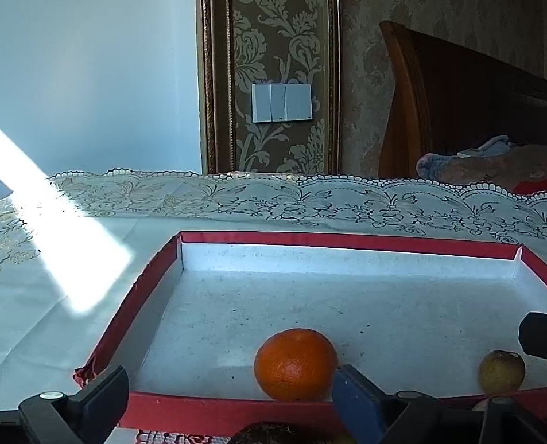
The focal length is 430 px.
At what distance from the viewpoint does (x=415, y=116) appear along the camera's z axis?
1.19m

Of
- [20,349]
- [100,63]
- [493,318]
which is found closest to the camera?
[20,349]

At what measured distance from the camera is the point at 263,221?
1.574ft

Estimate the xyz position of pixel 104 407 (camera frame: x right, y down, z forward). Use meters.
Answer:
(-0.048, 0.052, 0.107)

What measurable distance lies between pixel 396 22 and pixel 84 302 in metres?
1.27

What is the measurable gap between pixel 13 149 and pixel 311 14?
29.17 inches

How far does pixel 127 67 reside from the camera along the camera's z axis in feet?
2.61

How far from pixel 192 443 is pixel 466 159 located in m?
1.24

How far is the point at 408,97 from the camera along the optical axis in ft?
3.92

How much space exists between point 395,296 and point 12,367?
27.9cm

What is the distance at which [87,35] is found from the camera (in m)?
0.73

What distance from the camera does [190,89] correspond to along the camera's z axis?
2.787ft

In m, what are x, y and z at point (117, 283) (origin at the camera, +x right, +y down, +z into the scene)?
(-0.128, 0.050, 0.336)

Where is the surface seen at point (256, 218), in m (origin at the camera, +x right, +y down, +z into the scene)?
(-0.019, -0.004, 0.485)

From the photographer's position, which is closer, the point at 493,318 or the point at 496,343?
the point at 496,343

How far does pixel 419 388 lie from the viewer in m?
0.23

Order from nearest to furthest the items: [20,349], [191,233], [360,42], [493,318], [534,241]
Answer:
[20,349]
[493,318]
[191,233]
[534,241]
[360,42]

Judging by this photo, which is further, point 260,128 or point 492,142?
point 492,142

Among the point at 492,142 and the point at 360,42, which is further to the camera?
the point at 492,142

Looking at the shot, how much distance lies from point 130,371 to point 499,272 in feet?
1.05

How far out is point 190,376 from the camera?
232 millimetres

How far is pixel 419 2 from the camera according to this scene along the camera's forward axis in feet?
4.25

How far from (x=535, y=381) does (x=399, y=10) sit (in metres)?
1.31
